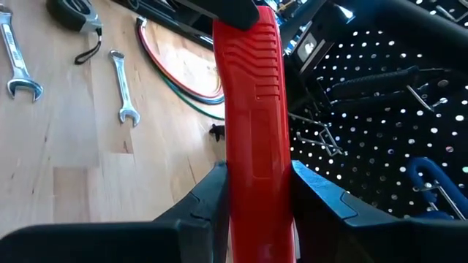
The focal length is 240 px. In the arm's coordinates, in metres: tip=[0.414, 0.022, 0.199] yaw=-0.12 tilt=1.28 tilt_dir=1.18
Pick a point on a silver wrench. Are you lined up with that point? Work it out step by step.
Silver wrench: at (127, 110)
Spot straight below the gripper: (260, 172)
Gap right in the image ≈ -0.047 m
Gap up in the image ≈ 0.203 m
Image right, in the arm's axes = (cos(yaw), sin(yaw)) = (cos(-0.12), sin(-0.12)) = (0.993, -0.120)
Image up, in the arm's axes = (-sin(yaw), cos(yaw)) = (0.120, 0.993)
Move = gap right · image right + gap up · image up = -0.047 · (0.993, -0.120) + 0.203 · (0.120, 0.993) = (-0.022, 0.207) m
Goal = tip + move = (0.414, 0.022) + (-0.022, 0.207) = (0.392, 0.229) m
Length of the move = √((-0.022)² + 0.207²) = 0.208 m
Lined up (within 0.02 m)? 0.208 ≥ 0.02, so no
